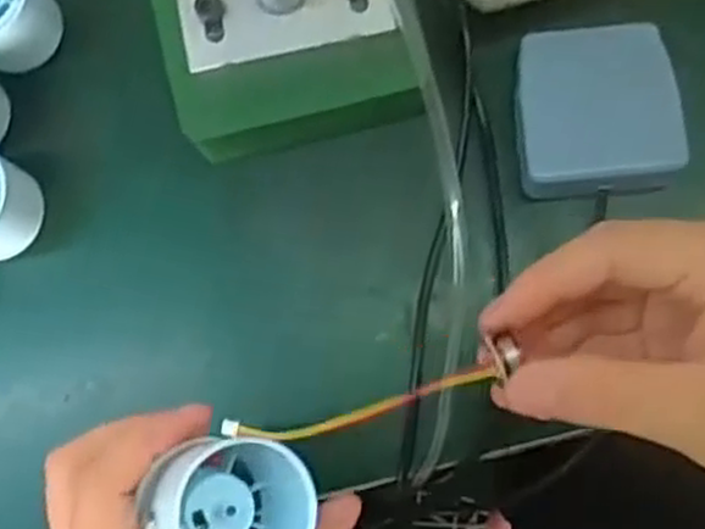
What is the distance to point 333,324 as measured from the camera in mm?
486

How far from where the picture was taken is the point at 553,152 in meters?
0.455

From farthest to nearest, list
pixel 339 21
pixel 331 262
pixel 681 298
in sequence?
pixel 331 262 → pixel 339 21 → pixel 681 298

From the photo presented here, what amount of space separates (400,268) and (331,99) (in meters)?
0.093

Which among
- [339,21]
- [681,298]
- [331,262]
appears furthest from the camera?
[331,262]

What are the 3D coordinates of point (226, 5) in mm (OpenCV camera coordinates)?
(-60, -123, 451)

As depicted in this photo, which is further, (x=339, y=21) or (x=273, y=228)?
(x=273, y=228)

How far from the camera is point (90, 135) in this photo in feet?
1.649

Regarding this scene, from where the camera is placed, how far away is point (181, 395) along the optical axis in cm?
49.4

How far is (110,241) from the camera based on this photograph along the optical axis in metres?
0.502

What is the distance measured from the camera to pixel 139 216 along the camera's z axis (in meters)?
0.503

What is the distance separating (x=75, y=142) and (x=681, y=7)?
1.079ft

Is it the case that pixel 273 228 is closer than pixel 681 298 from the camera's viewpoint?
No

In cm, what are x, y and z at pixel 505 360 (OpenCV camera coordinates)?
(5.0, 3.1, 30.2)

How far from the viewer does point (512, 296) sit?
30.6 centimetres

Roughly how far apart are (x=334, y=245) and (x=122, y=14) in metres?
0.165

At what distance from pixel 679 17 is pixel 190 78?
10.14 inches

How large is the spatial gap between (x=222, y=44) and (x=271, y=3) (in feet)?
0.099

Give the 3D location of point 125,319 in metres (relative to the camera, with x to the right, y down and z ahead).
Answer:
(-0.119, 0.029, 0.500)

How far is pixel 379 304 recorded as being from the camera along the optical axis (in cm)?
48.0

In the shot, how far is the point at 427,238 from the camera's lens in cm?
47.4

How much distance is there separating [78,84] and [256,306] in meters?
0.150
